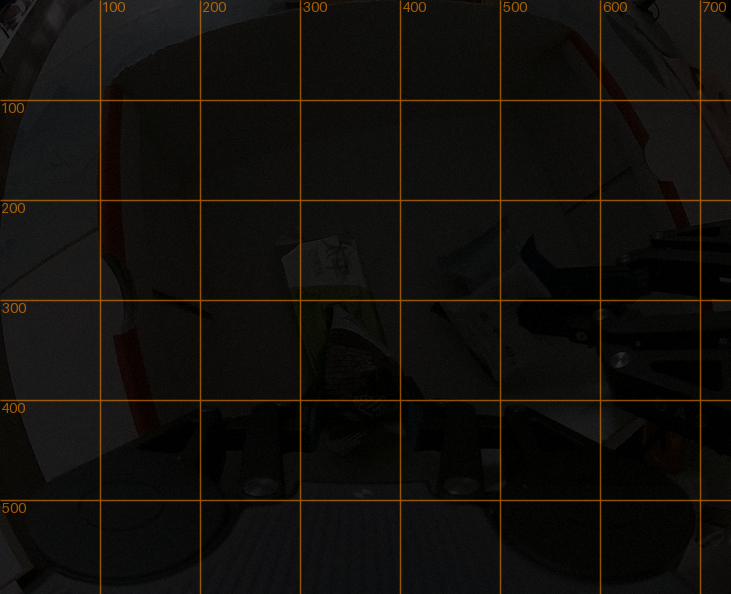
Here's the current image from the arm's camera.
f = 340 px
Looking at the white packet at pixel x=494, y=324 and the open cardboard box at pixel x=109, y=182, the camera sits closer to the open cardboard box.
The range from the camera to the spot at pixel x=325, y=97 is 18 cm.
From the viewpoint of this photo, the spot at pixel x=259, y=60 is 13 cm away.
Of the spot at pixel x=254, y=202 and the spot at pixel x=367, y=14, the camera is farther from the spot at pixel x=254, y=202.
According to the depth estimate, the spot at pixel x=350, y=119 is 21 cm from the camera.
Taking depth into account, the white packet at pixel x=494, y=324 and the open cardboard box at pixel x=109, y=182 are 18 cm apart.
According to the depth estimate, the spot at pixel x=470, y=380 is 21 cm from the camera.
